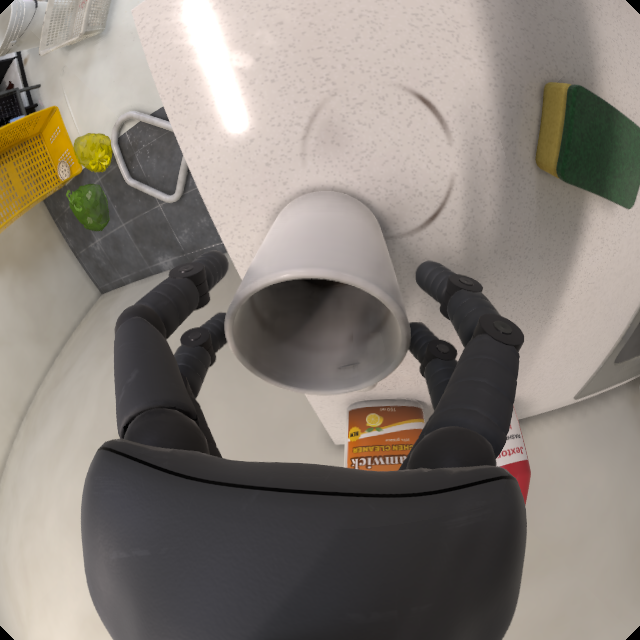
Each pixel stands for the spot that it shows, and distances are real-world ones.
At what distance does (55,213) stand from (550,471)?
2.425 m

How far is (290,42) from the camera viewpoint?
87 millimetres

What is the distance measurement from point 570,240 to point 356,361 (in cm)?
21.1

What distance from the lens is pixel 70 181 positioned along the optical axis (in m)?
0.882

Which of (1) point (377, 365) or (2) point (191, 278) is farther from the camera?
(1) point (377, 365)

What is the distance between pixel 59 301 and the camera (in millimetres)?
1127

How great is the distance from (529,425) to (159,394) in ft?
1.878

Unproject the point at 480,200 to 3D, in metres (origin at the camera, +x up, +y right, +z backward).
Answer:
(0.080, 0.108, -0.144)

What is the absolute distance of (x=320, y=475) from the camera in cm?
3.5

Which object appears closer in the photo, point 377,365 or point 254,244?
point 377,365

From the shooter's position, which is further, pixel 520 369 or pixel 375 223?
pixel 520 369

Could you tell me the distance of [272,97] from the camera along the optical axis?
0.112 metres

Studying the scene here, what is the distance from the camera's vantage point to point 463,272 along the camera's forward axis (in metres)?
0.186

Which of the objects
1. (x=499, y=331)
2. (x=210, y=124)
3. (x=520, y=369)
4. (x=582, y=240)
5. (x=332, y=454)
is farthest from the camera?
(x=332, y=454)

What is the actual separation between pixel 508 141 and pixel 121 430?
0.724 ft

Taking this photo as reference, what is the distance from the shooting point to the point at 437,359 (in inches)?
4.58

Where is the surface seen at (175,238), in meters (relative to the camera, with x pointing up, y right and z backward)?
(0.415, -0.736, -1.180)

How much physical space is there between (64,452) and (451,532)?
1.174 meters

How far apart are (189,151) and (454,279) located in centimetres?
17.1

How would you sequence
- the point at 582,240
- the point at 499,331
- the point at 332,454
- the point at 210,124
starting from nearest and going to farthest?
the point at 499,331 < the point at 210,124 < the point at 582,240 < the point at 332,454

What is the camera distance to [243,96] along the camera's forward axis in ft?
0.364

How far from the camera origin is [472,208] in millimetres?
149

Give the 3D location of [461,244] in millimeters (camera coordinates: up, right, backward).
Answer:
(55, 103, -170)
